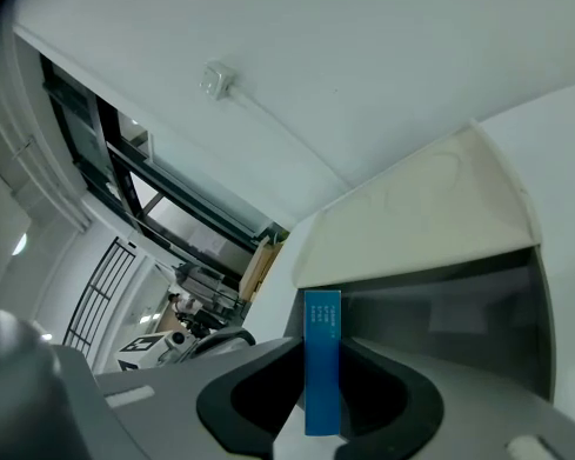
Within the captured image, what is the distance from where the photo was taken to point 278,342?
0.09 m

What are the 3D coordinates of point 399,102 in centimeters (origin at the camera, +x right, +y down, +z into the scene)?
(23.6, -30.0, 31.4)

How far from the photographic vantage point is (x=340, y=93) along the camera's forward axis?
0.36m

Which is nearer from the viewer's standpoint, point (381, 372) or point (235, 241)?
point (381, 372)

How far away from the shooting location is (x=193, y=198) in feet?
5.22

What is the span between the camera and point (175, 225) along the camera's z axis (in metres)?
2.84

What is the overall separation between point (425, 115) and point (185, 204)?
1773mm

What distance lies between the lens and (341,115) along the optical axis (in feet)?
1.32

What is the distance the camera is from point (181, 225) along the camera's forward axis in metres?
2.87

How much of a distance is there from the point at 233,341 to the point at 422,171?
263 mm

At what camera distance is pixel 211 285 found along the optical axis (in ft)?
9.72

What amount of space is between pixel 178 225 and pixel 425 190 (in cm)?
335.0

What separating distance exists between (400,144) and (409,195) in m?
0.35

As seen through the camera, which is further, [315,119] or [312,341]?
[315,119]

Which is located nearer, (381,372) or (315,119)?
(381,372)

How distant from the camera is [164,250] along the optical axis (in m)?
3.47

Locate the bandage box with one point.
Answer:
(322, 360)

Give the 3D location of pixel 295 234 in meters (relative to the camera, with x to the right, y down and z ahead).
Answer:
(0.030, 0.017, 0.673)
